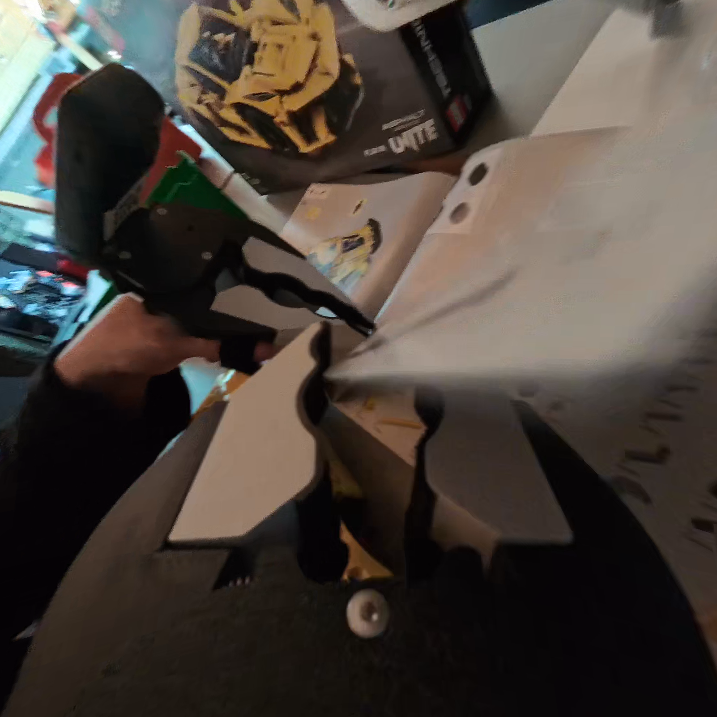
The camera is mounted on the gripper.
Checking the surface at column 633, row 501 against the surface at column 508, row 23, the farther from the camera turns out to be the surface at column 508, row 23.
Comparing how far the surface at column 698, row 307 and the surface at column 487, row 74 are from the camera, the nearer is the surface at column 698, row 307.
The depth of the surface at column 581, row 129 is twenty-two centimetres.
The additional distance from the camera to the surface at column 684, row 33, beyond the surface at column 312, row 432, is eleven centimetres.
